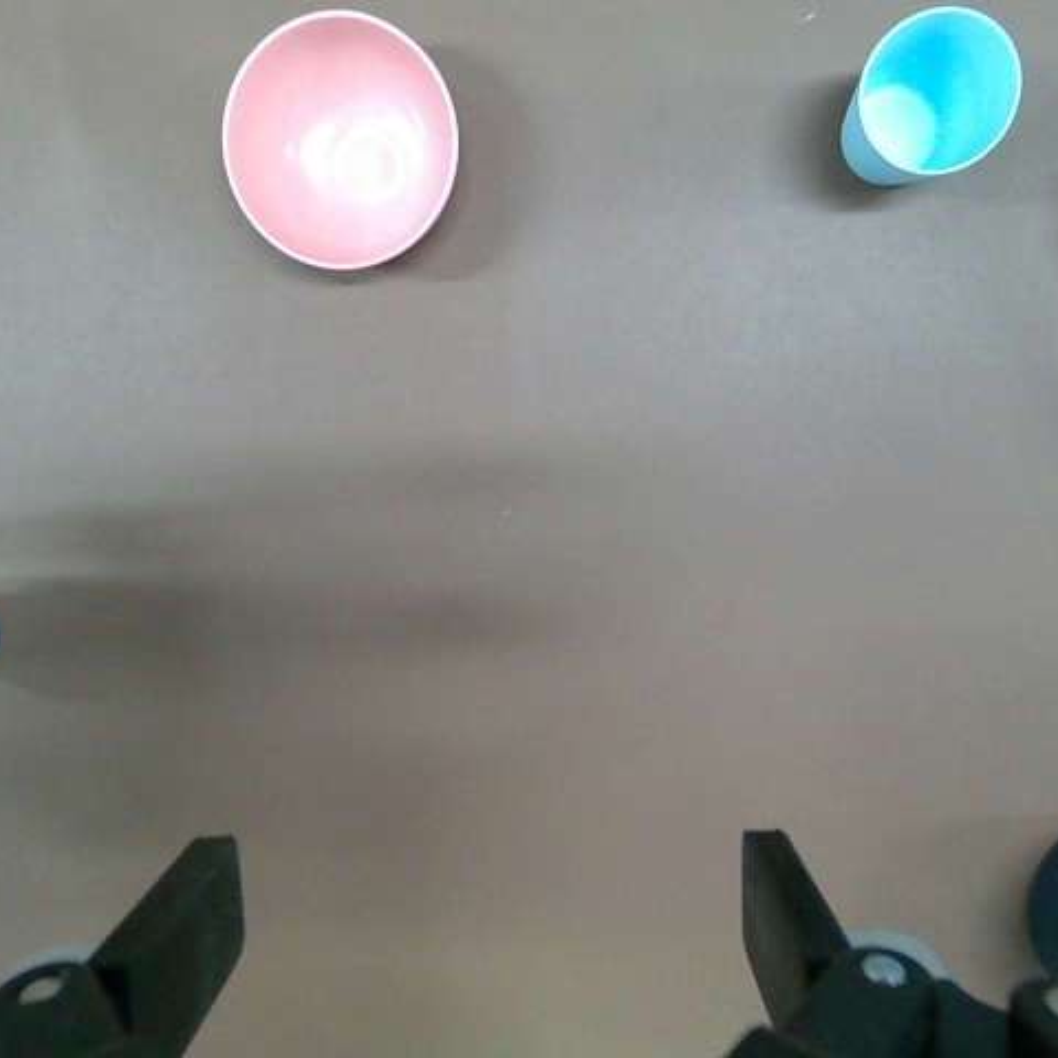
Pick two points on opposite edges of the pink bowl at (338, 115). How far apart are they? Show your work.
Real size ≈ 13.4 cm
Edges: (223, 139), (457, 139)
Apparent size = 457 − 223 = 234 px
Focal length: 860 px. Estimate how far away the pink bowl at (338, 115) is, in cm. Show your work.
Distance from the camera = focal length × real size ÷ apparent size = 860 × 13.4 ÷ 234 = 49.2 cm
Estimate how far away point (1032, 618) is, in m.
0.537
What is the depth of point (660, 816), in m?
0.589
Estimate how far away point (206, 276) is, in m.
0.539
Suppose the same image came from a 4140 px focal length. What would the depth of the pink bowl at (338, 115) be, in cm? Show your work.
Distance from the camera = focal length × real size ÷ apparent size = 4140 × 13.4 ÷ 234 = 237.1 cm
